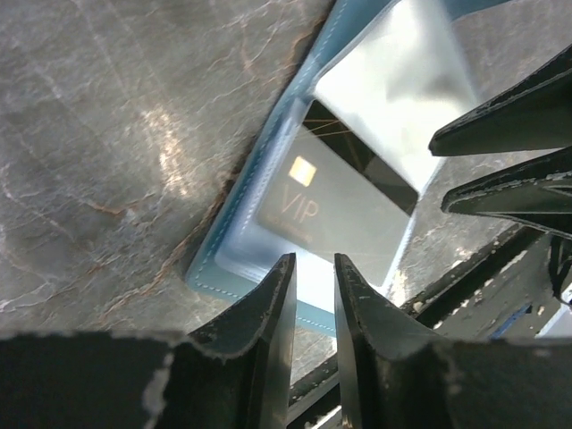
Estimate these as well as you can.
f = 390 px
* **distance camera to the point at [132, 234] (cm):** 13.4
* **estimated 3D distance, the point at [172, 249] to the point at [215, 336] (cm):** 7.2
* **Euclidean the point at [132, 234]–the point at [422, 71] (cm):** 12.7
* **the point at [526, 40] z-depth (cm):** 24.8
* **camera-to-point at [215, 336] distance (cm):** 7.6
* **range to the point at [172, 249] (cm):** 14.2
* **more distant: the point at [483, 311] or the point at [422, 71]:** point at [483, 311]
